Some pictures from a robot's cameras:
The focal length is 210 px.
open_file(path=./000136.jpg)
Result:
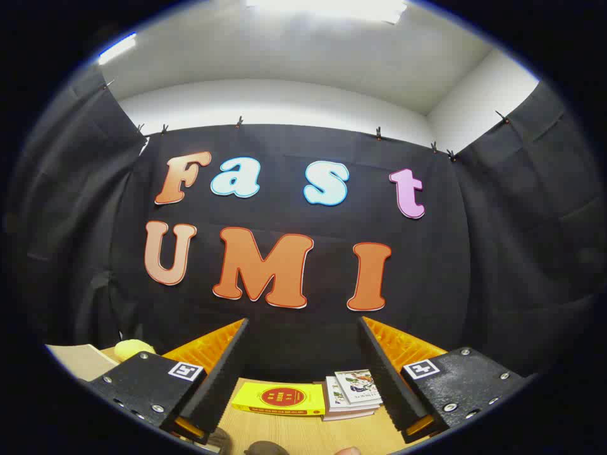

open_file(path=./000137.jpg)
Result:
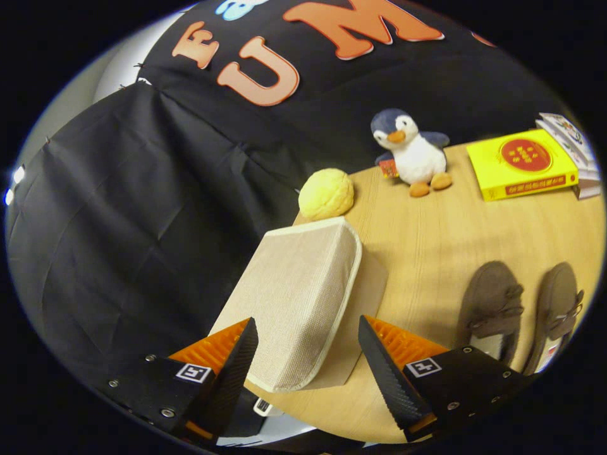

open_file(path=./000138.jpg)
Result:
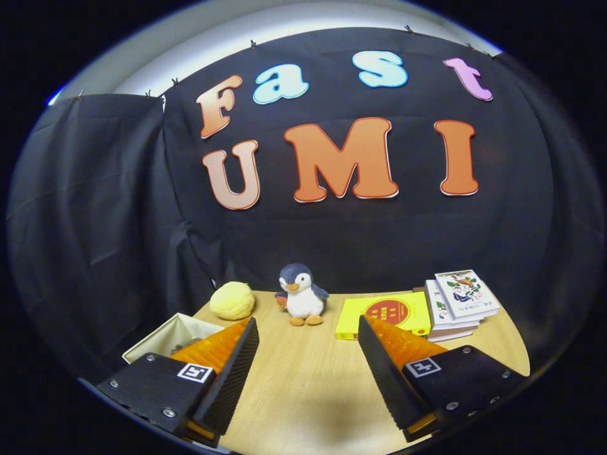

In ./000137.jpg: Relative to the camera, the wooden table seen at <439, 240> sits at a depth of 32.0 centimeters.
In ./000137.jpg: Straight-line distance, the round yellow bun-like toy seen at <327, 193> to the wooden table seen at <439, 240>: 28.8 centimeters.
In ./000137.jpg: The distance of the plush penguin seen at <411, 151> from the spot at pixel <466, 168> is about 15.5 centimeters.
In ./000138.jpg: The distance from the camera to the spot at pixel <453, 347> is 33.4 centimeters.
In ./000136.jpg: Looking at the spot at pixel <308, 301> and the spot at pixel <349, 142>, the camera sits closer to the spot at pixel <308, 301>.
